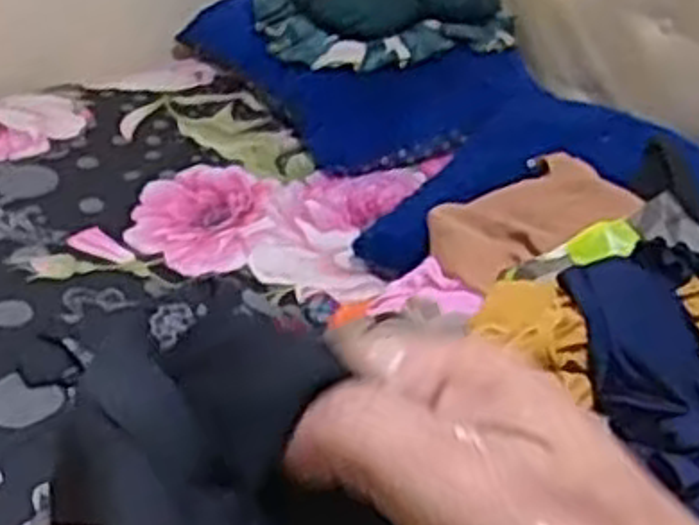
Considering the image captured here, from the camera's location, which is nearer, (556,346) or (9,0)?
(556,346)

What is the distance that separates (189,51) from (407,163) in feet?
1.554

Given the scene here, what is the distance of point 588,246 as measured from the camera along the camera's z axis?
108.1 cm

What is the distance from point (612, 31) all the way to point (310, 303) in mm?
687

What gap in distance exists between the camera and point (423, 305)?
3.316 ft

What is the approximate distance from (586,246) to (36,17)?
101.3cm

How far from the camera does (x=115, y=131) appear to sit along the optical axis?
1.516 m

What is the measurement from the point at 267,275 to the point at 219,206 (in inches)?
5.66

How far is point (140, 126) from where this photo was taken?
153.6 centimetres

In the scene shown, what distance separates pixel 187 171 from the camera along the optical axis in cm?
145.5

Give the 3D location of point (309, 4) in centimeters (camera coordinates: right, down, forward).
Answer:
(-5.6, -35.8, 158.8)

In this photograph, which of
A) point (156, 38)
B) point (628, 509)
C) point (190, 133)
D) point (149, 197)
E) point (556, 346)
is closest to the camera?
point (628, 509)

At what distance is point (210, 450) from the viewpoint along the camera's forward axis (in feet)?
0.774

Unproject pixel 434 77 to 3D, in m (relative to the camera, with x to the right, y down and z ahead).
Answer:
(0.119, -0.260, 1.625)

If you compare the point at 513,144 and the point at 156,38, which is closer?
the point at 513,144

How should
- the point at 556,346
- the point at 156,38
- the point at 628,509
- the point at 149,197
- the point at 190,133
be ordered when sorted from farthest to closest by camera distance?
1. the point at 156,38
2. the point at 190,133
3. the point at 149,197
4. the point at 556,346
5. the point at 628,509

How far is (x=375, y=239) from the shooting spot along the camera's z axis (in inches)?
51.08

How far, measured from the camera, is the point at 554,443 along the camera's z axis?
0.231 metres

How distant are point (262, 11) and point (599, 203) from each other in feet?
2.226

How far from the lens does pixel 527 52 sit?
1.784 m

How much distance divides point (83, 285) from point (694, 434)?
2.283 ft

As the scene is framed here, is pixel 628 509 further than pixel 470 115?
No

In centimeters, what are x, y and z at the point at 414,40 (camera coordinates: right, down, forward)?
(9.0, -30.7, 159.7)
